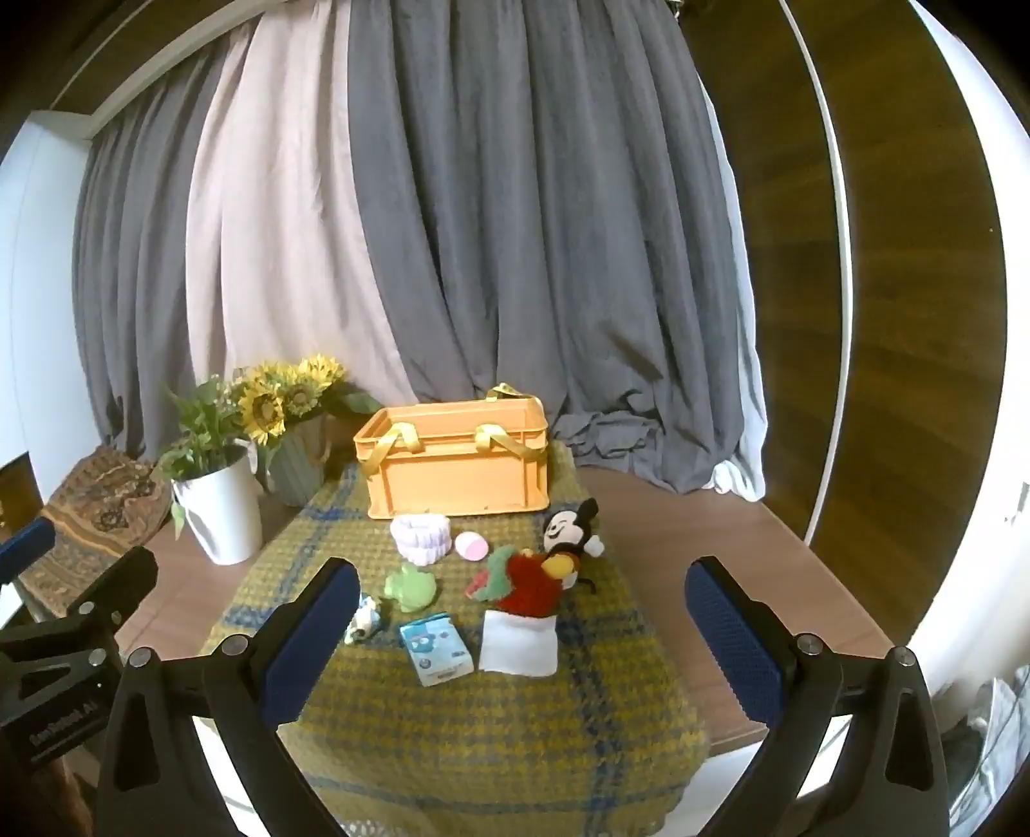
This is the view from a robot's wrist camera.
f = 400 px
camera proximity the plaid cloth at x=595, y=748 vs the yellow ribbon at x=402, y=434: the plaid cloth
lens-to-orange crate at x=459, y=457 distance: 57.2 cm
true width of the orange crate at x=459, y=457: 27.4 cm
line length the plaid cloth at x=595, y=748 to the orange crate at x=459, y=457: 42.5 cm
